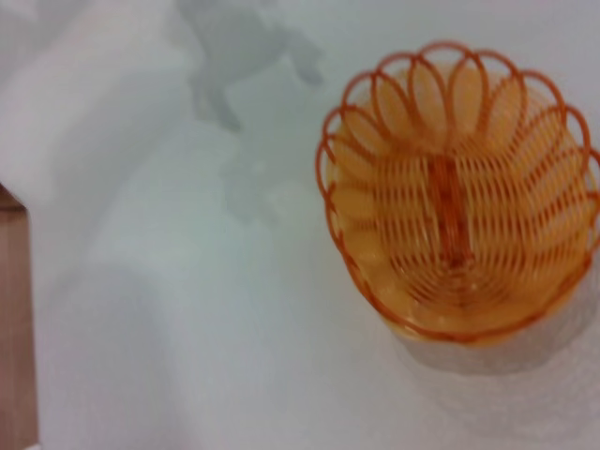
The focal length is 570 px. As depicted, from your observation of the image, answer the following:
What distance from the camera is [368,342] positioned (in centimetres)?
30.5

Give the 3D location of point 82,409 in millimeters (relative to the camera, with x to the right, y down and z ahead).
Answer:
(-118, 97, 303)

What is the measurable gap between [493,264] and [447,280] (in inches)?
0.99

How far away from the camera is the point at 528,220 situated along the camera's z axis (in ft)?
0.99

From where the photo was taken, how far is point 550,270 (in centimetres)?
28.1

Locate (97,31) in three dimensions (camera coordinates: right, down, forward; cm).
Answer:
(-18.1, -17.0, 49.9)

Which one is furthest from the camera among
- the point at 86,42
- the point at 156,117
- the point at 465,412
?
the point at 86,42

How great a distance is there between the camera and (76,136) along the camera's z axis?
0.42 metres

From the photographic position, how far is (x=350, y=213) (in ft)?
1.01

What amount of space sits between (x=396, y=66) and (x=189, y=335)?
22.2 centimetres

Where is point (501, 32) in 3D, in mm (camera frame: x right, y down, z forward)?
(148, -148, 437)

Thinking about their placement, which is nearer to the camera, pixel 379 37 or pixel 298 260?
pixel 298 260

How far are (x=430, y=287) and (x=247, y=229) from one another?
0.12 m

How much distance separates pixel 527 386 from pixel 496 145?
5.41 inches

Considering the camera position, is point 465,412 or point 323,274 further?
point 323,274

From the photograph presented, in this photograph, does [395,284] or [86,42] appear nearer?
[395,284]

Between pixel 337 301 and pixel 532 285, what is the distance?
0.335 ft

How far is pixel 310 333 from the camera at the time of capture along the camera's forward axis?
312 millimetres

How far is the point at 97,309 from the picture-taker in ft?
1.10

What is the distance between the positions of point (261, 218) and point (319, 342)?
93mm

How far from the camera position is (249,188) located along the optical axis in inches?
14.82

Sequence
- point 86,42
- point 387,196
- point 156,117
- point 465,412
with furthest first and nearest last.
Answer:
point 86,42 > point 156,117 > point 387,196 > point 465,412

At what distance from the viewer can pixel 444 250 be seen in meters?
0.30
